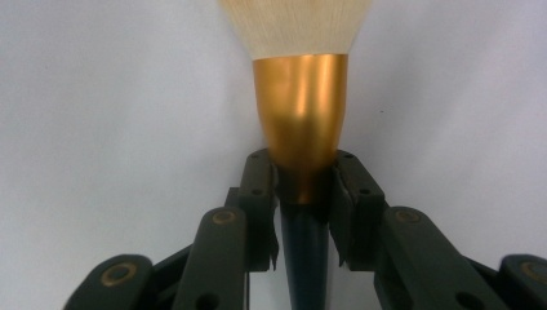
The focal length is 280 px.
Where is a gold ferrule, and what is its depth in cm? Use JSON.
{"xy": [298, 80], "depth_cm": 6.7}
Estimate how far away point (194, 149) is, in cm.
10.3
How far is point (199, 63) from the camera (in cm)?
9.6
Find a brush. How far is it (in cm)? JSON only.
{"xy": [297, 34], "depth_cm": 6.5}
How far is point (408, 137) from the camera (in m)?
0.106
